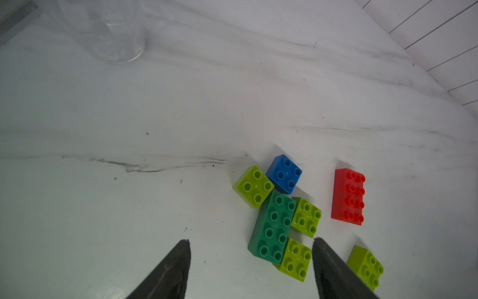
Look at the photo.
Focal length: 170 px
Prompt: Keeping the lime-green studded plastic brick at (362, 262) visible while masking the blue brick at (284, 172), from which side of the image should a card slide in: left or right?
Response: left

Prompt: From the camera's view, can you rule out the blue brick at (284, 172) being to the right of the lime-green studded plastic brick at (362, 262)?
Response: yes

